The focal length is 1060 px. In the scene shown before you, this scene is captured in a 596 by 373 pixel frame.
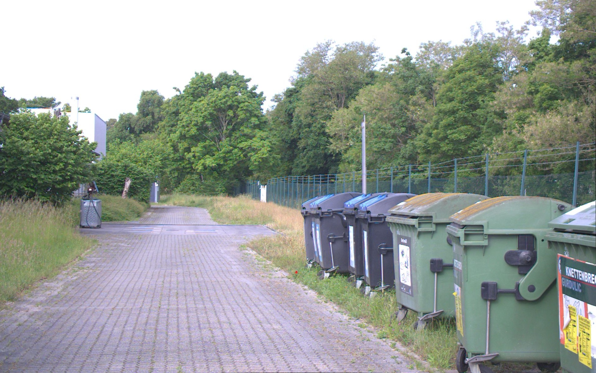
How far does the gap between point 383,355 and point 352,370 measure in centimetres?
85

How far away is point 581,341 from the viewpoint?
22.6ft

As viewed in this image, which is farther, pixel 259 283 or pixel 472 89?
pixel 472 89

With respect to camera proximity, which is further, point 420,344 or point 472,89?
point 472,89

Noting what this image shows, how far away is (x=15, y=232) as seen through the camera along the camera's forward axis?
20.4 m

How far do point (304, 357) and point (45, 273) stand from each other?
916 centimetres

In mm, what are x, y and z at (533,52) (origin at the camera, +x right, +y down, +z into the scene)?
(15426, -8425, 69163)

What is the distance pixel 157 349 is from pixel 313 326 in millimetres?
2599

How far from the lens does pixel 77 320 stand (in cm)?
1220

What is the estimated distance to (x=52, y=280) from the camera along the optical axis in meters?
17.5

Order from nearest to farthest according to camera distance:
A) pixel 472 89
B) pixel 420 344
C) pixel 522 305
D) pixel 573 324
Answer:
pixel 573 324
pixel 522 305
pixel 420 344
pixel 472 89

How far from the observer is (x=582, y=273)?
6674mm

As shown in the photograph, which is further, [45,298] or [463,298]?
[45,298]

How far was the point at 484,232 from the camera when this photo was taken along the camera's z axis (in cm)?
772

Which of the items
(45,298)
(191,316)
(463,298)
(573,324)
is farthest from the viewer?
(45,298)

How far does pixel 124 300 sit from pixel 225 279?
419 cm

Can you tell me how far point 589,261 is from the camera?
6692 mm

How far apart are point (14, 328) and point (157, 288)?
527cm

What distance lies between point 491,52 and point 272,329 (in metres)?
61.2

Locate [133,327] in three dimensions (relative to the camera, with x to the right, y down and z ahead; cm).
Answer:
(-176, 155, 1145)

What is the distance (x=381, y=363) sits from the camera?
9.26 metres

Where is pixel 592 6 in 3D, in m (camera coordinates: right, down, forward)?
(12.75, -7.52, 45.81)

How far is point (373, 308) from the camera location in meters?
12.7
